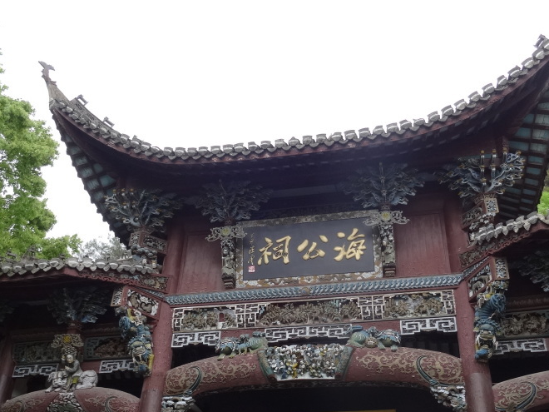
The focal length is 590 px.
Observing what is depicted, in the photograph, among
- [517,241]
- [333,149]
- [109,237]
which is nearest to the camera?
[517,241]

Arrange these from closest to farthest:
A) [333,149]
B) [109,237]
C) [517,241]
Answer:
[517,241] → [333,149] → [109,237]

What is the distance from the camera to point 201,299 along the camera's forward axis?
7408mm

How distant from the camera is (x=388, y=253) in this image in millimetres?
7138

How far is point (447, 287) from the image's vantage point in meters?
6.73

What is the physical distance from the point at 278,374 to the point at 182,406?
1.19 m

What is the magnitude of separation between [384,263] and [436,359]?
1355mm

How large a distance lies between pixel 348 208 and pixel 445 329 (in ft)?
6.74

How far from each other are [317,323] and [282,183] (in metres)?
1.96

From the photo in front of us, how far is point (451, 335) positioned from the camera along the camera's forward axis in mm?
7611

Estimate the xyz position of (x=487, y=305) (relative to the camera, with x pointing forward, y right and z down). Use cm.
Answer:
(618, 227, 106)

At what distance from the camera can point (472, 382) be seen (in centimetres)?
603

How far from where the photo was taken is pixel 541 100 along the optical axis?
7021 millimetres

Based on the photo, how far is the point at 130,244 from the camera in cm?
807

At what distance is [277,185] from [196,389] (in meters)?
2.81

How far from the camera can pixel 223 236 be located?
7.78 metres

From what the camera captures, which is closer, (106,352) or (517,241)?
(517,241)

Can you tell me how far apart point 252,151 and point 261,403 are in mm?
3672

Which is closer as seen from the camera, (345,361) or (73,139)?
(345,361)

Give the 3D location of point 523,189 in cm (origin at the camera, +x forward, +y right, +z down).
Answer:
(833, 354, -23)

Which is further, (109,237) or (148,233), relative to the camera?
(109,237)

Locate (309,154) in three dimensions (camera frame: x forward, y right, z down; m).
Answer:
(7.27, 0.43, -0.62)

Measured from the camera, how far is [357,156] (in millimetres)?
7291
